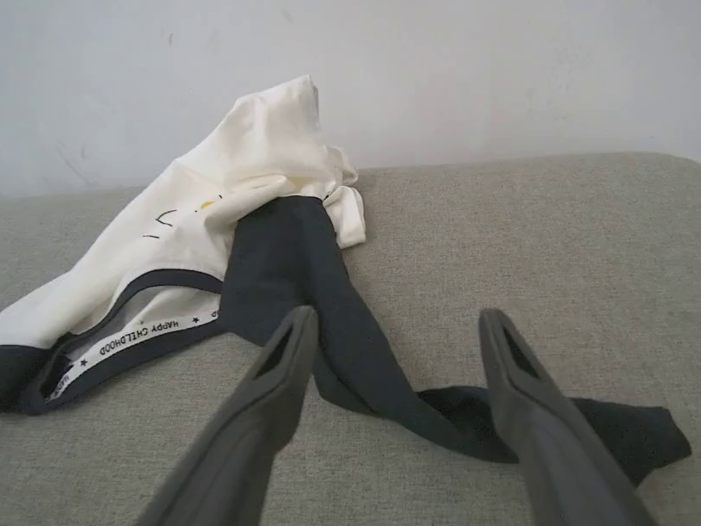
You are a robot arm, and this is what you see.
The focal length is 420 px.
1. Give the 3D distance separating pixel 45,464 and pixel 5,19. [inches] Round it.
Around 21 in
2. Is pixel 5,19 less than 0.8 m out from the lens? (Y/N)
Y
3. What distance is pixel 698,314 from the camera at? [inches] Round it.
Around 10 in
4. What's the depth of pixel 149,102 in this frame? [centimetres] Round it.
Around 58 cm
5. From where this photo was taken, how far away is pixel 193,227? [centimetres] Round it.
Around 33 cm
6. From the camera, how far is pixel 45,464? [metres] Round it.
Around 0.25 m
